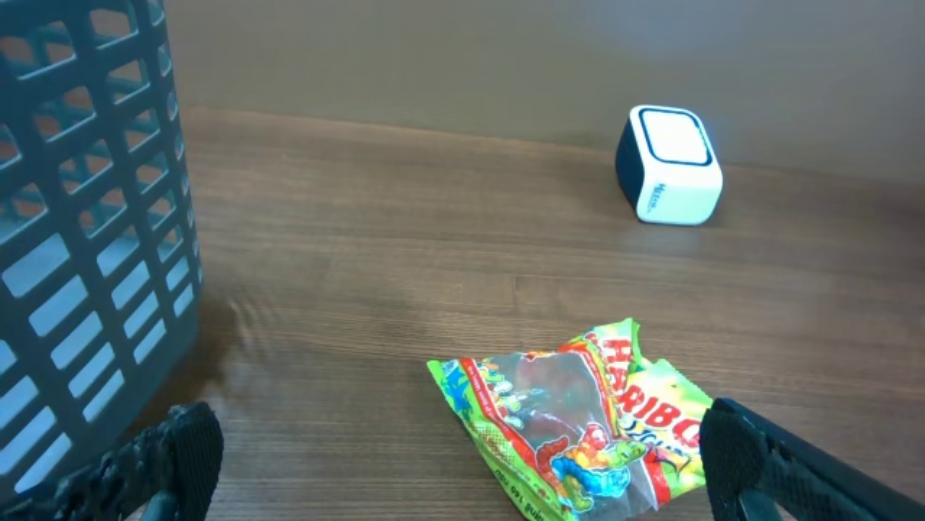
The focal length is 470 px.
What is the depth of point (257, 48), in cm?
55.7
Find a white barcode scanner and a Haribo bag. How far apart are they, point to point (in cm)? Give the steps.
White barcode scanner: pixel (669, 174), depth: about 48.0 cm
Haribo bag: pixel (580, 414), depth: about 26.7 cm
Gap across the image: about 22.9 cm
Depth gap = 48.0 - 26.7 = 21.3 cm
Total distance = sqrt(gap across the image^2 + depth gap^2) = sqrt(22.9^2 + 21.3^2) = 31.3 cm
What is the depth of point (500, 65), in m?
0.572
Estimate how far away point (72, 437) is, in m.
0.214
